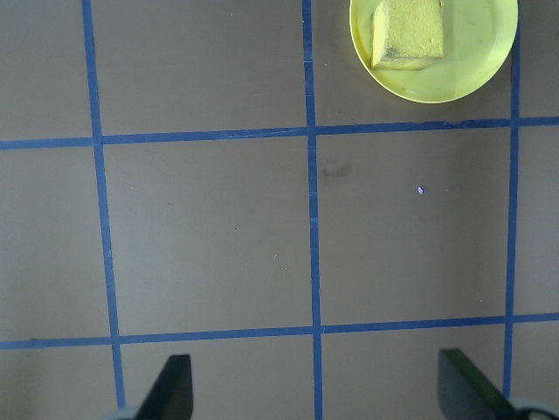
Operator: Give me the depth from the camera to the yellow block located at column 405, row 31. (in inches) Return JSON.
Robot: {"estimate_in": 15.4}
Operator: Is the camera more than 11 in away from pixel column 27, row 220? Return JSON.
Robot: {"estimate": true}
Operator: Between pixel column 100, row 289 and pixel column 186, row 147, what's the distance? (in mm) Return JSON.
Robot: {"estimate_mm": 199}
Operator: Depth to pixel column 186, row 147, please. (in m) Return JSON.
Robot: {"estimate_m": 0.463}
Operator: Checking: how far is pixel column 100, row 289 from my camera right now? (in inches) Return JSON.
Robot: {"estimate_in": 19.0}
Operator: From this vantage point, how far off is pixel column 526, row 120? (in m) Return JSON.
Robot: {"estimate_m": 0.469}
